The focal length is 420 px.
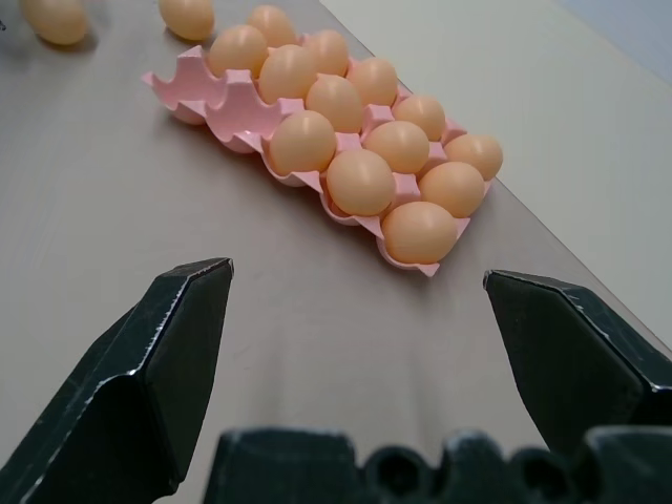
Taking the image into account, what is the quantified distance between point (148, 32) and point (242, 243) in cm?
22.4

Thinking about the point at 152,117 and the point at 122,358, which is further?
the point at 152,117

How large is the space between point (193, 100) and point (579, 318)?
0.282 metres

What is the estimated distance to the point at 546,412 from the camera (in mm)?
78

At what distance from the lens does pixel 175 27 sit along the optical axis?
1.066 ft

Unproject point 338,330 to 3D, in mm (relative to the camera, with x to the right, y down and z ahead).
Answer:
(4, 44, 227)

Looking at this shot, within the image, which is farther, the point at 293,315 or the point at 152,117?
the point at 152,117

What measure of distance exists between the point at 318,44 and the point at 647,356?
30.9 cm

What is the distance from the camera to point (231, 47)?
285 millimetres

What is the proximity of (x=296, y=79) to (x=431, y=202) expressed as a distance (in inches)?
4.83

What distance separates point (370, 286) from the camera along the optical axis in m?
0.252

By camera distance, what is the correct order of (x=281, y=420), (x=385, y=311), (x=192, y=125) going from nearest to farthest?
(x=281, y=420)
(x=385, y=311)
(x=192, y=125)

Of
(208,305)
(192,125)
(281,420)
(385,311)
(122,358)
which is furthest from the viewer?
(192,125)

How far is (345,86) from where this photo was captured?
0.277 m

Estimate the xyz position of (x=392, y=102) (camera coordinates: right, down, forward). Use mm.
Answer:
(46, -112, 312)

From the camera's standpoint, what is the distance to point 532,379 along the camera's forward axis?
8.2cm

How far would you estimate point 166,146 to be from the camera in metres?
0.273

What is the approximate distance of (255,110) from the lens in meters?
0.278

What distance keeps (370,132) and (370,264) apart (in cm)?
9.3

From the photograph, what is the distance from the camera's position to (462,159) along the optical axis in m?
0.289

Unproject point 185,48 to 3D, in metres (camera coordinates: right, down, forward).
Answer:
(-0.119, -0.165, 0.336)

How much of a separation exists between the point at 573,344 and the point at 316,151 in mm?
201
